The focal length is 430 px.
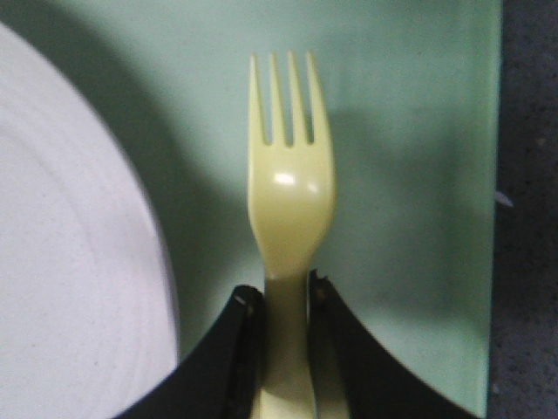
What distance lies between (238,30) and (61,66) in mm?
63

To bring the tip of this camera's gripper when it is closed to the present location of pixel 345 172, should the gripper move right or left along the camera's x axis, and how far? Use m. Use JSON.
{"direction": "right", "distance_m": 0.021}

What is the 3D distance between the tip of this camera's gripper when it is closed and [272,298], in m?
0.009

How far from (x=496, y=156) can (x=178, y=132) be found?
0.350 feet

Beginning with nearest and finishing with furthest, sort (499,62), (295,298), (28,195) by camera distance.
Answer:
1. (295,298)
2. (499,62)
3. (28,195)

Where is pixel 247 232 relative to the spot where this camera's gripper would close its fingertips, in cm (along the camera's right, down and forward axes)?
(-1.3, -2.0, 3.6)

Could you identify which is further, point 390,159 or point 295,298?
point 390,159

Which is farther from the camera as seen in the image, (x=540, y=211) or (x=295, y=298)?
(x=540, y=211)

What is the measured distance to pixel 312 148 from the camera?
11.6cm

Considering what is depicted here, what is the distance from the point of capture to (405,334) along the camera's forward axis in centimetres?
15.1

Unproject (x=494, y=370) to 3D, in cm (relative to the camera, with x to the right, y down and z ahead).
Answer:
(7.7, 6.0, 15.2)

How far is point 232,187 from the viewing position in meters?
0.150

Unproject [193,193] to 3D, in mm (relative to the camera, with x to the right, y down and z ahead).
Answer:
(-30, -2, 152)

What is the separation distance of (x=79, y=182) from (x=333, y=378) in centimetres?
11.5

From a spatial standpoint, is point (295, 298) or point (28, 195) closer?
point (295, 298)

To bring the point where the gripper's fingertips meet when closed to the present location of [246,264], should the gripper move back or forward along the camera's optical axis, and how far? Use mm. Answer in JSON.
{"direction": "forward", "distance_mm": 38}

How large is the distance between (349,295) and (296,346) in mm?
47

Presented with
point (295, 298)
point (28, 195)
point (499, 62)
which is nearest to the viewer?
point (295, 298)

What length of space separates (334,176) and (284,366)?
5.0 centimetres

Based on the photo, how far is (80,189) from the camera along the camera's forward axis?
0.501 feet

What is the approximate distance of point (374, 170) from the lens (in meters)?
0.145

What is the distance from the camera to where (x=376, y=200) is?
0.479 feet

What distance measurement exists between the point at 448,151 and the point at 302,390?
0.286 ft

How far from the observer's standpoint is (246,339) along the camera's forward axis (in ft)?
0.284

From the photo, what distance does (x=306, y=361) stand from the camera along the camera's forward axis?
0.107 meters

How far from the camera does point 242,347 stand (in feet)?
0.274

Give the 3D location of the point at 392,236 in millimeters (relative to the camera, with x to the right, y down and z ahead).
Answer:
(40, 13, 147)
